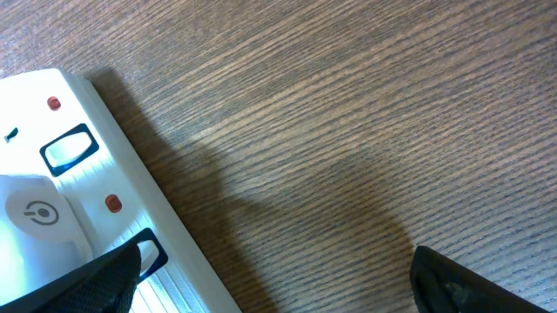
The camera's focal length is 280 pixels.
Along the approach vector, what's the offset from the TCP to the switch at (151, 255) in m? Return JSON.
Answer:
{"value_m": 0.006}
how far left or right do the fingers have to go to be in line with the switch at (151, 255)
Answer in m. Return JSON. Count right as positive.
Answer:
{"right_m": -0.045}
